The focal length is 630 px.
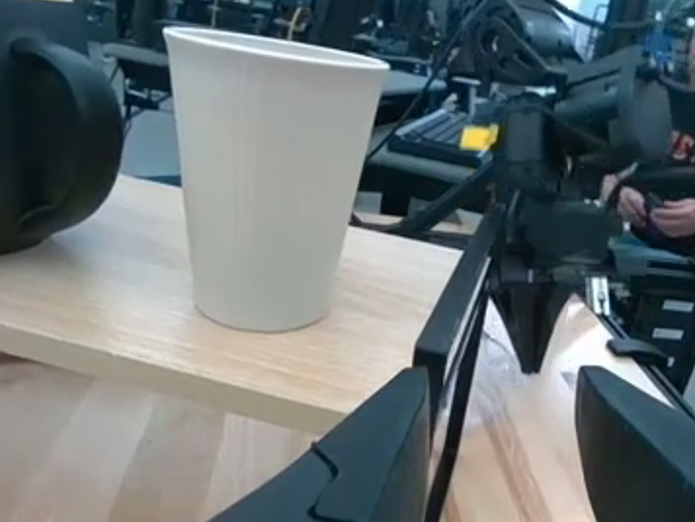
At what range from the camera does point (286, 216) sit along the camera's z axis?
237 millimetres

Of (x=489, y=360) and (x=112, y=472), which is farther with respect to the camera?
(x=489, y=360)

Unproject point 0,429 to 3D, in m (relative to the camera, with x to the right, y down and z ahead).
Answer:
(-0.211, 0.105, 0.422)

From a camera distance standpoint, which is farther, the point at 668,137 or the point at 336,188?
the point at 668,137

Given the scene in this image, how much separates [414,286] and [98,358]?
150 millimetres

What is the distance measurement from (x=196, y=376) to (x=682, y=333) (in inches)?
31.93

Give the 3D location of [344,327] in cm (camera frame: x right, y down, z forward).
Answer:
(0.0, 2.8, 27.1)

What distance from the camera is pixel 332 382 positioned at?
23.0cm

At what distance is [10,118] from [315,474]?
9.26 inches

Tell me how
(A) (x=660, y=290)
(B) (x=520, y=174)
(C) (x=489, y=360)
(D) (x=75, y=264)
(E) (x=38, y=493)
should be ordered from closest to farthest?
1. (D) (x=75, y=264)
2. (E) (x=38, y=493)
3. (B) (x=520, y=174)
4. (C) (x=489, y=360)
5. (A) (x=660, y=290)

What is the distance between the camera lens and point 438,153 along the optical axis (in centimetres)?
103.8

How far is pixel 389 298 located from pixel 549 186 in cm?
19.7

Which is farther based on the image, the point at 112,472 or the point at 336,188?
the point at 112,472

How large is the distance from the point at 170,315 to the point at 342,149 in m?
0.10

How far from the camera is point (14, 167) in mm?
265

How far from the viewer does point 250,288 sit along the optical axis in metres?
0.25

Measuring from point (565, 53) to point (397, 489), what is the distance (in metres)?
0.46

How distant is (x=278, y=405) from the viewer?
0.724 feet

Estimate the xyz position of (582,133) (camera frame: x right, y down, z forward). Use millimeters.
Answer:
(161, -87, 418)

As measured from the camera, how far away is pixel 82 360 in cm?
23.9

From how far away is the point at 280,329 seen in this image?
10.29 inches

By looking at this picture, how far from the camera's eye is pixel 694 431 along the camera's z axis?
72 mm

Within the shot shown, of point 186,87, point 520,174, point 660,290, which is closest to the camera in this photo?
point 186,87
